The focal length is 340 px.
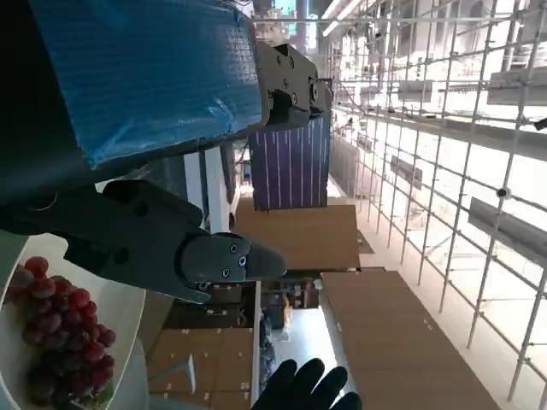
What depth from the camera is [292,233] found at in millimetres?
3081

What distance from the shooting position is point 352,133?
16.013 feet

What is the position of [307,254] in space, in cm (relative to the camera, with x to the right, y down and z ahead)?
(31.5, 43.1, 303.1)

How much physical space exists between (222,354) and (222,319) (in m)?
0.355

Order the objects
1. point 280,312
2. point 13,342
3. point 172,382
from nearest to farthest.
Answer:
point 13,342 < point 172,382 < point 280,312

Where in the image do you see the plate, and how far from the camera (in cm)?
[120,312], 43.6 cm

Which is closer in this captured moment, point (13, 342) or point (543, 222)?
point (13, 342)

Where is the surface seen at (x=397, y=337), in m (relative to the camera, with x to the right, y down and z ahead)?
(0.860, 0.896, 2.282)

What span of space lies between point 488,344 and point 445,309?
1.409ft

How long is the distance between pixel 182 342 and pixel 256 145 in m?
1.405

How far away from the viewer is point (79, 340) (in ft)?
1.012

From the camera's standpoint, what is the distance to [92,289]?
0.416 m

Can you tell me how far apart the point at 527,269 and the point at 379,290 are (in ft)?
3.775

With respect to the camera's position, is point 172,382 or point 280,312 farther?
point 280,312

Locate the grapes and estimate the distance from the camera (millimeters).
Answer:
[56, 328], 295 millimeters

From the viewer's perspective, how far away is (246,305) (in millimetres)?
2568

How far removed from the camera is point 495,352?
8.567 feet

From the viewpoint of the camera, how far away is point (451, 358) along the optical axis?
2.135 meters

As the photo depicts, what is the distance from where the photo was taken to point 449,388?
193.5 cm
